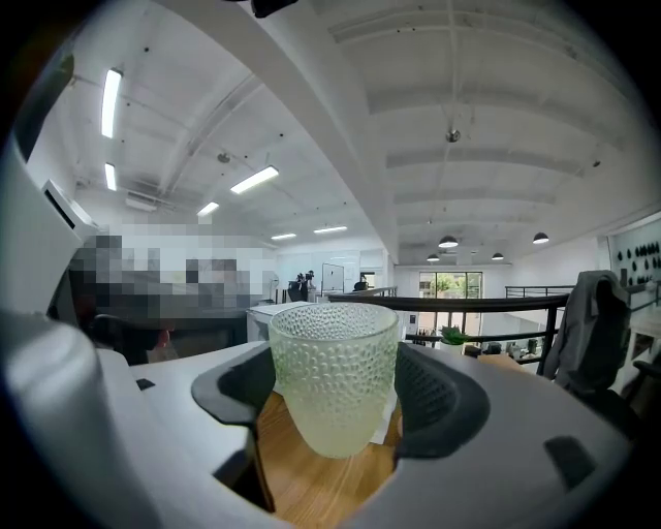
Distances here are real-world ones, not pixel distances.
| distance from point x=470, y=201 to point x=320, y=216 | 5.5 meters |
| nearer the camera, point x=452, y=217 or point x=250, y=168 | Point x=250, y=168 |
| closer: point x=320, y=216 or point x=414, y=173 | Point x=414, y=173 |
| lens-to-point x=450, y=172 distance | 3.0 meters |
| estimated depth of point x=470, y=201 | 3.8 meters |
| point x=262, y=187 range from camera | 4.2 meters |
